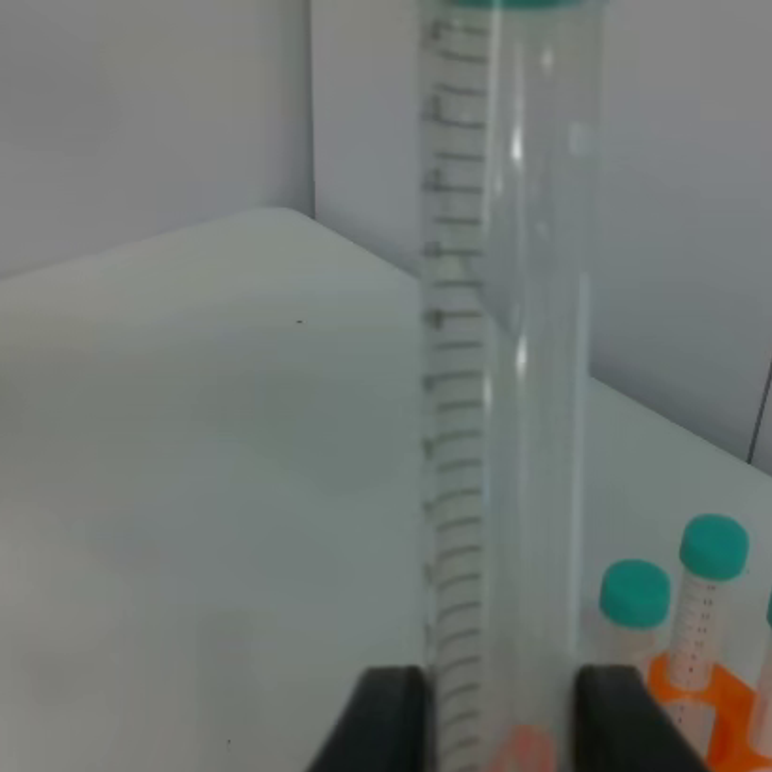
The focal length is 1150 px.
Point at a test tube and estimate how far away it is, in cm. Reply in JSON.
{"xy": [633, 603], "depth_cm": 35.6}
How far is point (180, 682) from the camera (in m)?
0.44
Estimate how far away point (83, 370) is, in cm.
61.3
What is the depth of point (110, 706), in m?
0.43
